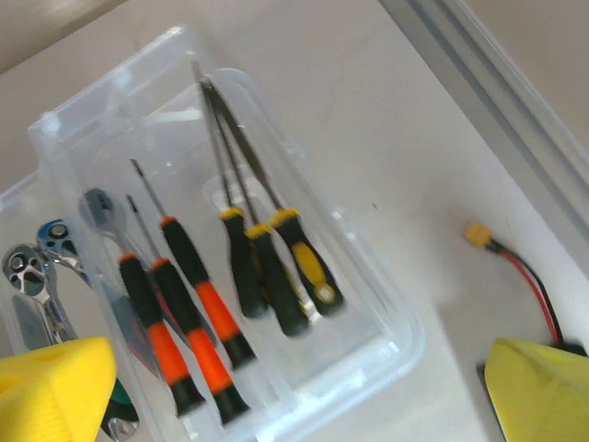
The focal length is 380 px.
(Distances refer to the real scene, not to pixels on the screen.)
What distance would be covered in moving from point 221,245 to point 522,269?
9.51 inches

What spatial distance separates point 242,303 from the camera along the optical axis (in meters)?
0.189

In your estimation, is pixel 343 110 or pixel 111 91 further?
pixel 343 110

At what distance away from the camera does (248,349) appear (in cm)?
18.7

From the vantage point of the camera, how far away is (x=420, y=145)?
0.320 metres

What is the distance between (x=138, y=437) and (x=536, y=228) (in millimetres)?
356

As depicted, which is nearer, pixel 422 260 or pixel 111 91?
pixel 111 91

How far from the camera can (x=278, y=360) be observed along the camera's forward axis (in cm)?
29.6

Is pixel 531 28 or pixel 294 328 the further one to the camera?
pixel 531 28

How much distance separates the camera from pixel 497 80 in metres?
0.344

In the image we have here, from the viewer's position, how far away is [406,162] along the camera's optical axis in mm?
319

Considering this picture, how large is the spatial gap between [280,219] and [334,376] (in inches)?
5.97

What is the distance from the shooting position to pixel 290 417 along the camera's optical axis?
11.22 inches

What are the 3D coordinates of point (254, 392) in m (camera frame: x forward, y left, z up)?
(0.294, 0.031, -0.136)

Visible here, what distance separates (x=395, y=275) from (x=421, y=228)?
4.5cm

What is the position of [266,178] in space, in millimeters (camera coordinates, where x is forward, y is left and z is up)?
(218, 16, 25)

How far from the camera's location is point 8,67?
0.456 metres

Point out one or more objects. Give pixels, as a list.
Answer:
- clear case (388, 314)
